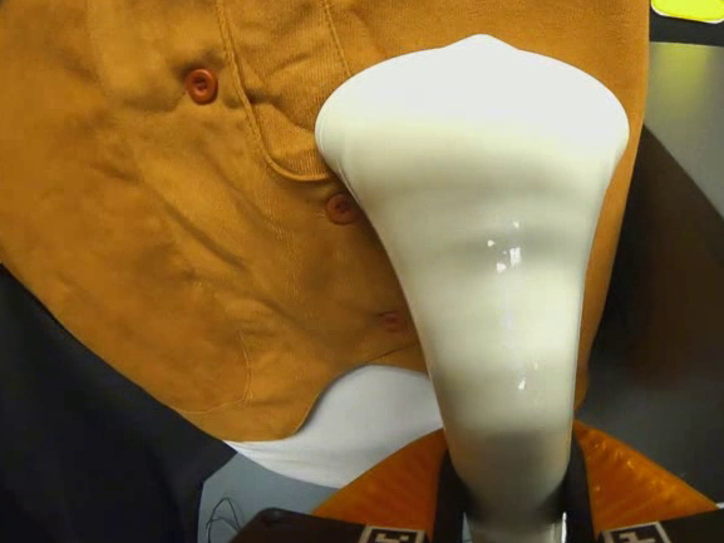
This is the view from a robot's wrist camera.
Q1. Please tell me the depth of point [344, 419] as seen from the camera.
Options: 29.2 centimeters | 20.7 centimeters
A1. 29.2 centimeters

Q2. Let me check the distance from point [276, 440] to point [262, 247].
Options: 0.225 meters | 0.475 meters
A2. 0.225 meters

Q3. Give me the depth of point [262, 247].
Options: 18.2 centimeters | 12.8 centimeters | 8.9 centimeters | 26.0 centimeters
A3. 18.2 centimeters

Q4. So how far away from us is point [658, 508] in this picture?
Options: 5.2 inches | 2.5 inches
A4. 2.5 inches

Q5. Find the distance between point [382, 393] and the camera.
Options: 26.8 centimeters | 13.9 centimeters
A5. 26.8 centimeters

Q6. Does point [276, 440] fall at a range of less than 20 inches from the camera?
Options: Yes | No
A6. Yes

